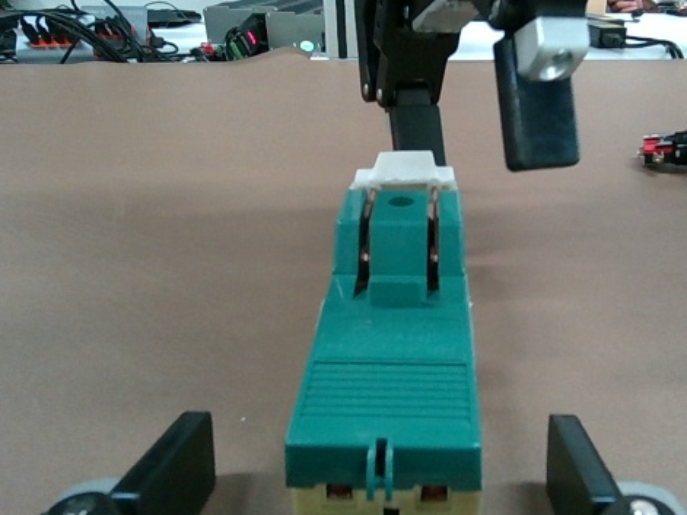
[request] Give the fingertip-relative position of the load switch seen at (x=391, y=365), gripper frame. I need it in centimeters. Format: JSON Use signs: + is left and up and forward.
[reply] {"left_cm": -0.4, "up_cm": 3.0, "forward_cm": -1.7}
